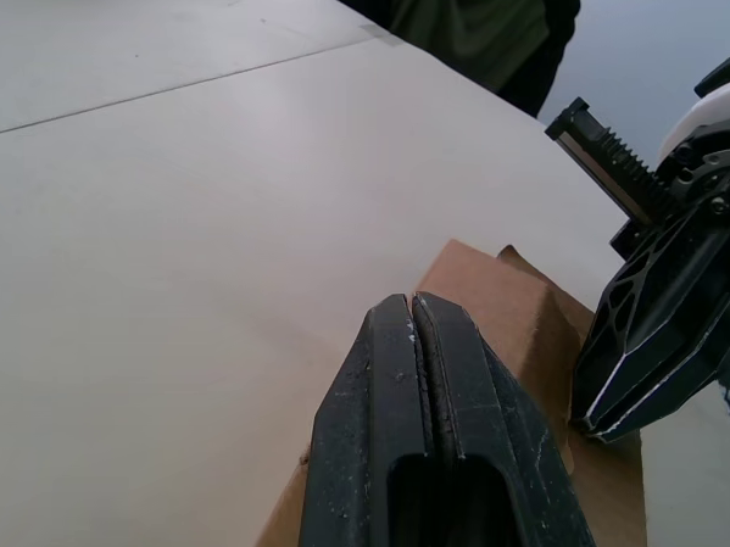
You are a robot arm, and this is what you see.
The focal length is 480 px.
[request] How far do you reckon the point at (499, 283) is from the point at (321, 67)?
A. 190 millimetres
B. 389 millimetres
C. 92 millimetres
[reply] B
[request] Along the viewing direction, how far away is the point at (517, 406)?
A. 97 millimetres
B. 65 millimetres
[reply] B
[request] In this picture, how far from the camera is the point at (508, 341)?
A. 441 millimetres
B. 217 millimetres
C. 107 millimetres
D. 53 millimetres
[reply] C
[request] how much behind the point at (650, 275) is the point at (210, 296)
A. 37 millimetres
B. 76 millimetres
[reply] B
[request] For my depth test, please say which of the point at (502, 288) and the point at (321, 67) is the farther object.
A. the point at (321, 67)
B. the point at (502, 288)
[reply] A
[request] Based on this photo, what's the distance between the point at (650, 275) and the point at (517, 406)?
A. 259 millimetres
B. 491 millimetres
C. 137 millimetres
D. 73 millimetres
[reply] D
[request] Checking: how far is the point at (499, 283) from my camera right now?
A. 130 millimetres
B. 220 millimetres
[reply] A
